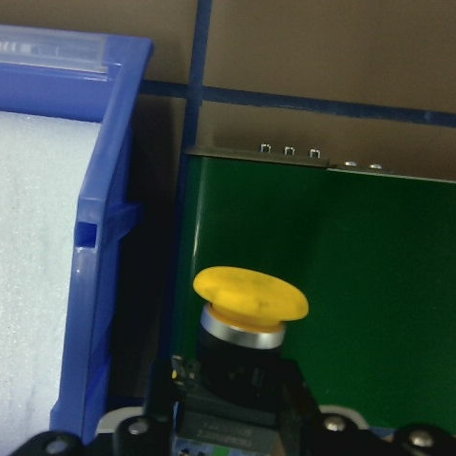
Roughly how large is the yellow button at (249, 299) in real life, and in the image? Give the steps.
Real span: about 3.7 cm
Edges: (194, 283), (304, 316)
Span in the image = sqrt((304 - 194)^2 + (316 - 283)^2) = 115 px
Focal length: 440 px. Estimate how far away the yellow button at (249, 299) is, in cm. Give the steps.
Distance from the camera = focal length * real span / span in the image = 440 * 3.7 / 115 = 14.2 cm
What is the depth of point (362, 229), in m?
0.251
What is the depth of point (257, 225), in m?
0.253
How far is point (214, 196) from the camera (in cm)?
25.2
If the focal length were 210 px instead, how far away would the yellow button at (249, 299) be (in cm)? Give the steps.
Distance from the camera = focal length * real span / span in the image = 210 * 3.7 / 115 = 6.8 cm
